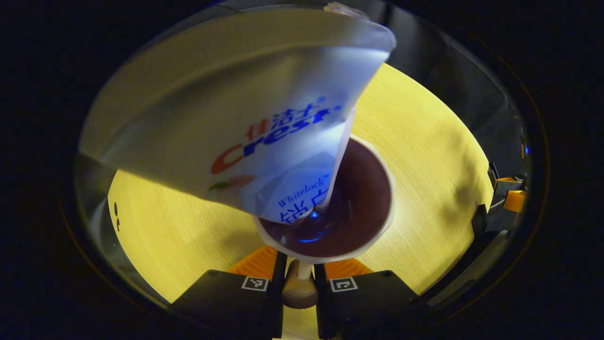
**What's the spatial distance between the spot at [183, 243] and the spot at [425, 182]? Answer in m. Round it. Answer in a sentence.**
They're about 0.37 metres apart.

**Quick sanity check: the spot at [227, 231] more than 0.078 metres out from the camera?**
yep

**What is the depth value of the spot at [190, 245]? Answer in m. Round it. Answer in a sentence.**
I'd say 0.15 metres.

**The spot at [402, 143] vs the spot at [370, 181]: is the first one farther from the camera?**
yep

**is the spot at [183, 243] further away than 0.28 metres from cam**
nope

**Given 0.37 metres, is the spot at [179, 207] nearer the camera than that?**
yep

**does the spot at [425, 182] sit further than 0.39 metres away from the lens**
nope

